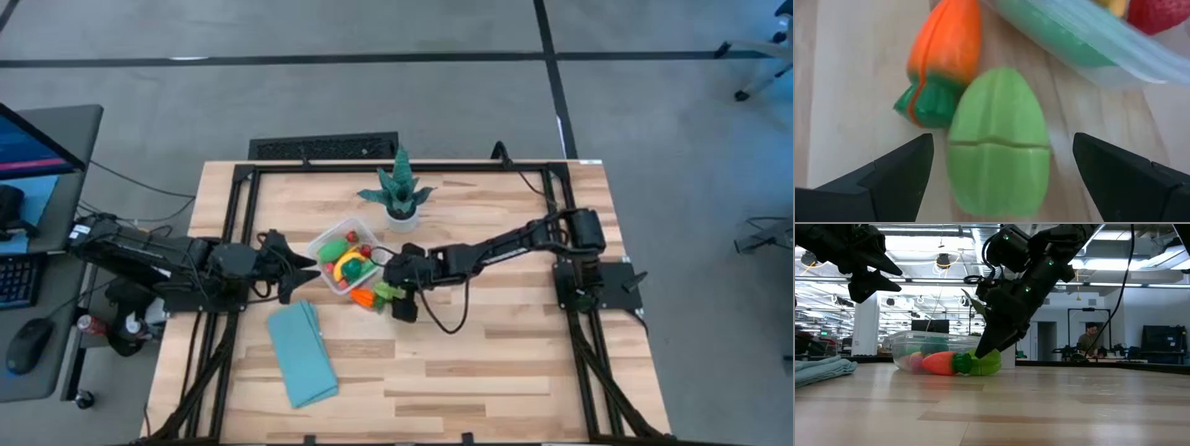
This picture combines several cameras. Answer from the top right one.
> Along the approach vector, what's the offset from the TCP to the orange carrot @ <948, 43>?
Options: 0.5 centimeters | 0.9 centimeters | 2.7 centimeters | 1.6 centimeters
2.7 centimeters
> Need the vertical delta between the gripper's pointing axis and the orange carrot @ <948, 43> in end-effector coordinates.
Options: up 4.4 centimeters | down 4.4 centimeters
up 4.4 centimeters
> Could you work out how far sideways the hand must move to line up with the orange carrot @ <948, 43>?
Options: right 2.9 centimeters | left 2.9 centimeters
left 2.9 centimeters
